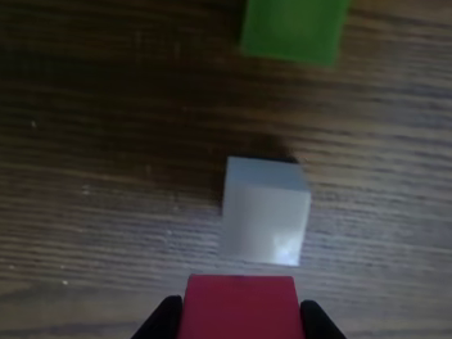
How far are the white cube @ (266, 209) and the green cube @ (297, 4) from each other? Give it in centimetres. Estimated: 5.7 centimeters.
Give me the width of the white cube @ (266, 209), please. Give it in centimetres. The white cube @ (266, 209): about 2.6 centimeters.
